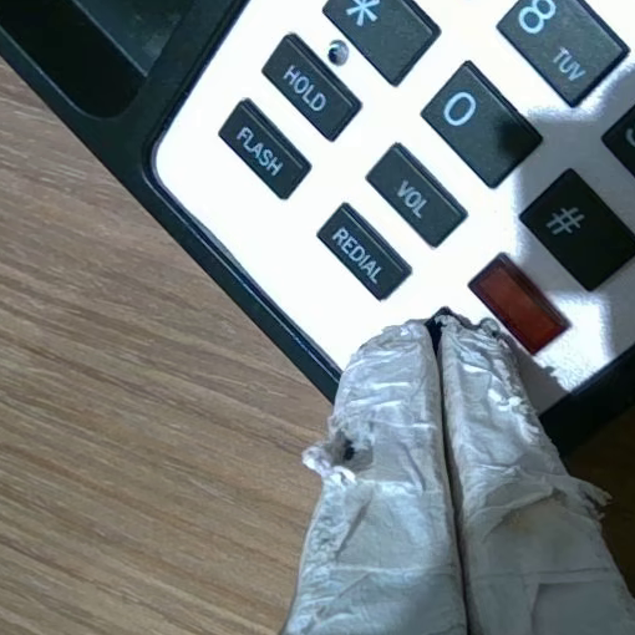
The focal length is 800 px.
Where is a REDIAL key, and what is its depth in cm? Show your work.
Location: (364, 258)
Edges: (330, 219), (397, 286)
Apparent size = sqrt((397 - 330)^2 + (286 - 219)^2) = 95 px
Physical size ≈ 1.4 cm
Depth = focal length * physical size / apparent size = 800 * 1.4 / 95 = 11.8 cm
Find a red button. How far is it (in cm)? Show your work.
Location: (518, 304)
Edges: (485, 268), (552, 340)
Apparent size = sqrt((552 - 485)^2 + (340 - 268)^2) = 98 px
Physical size ≈ 1.4 cm
Depth = focal length * physical size / apparent size = 800 * 1.4 / 98 = 11.4 cm
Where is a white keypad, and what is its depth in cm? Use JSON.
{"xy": [560, 110], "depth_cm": 10.3}
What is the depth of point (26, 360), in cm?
18.3
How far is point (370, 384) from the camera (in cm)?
10.6
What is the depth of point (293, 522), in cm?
17.3
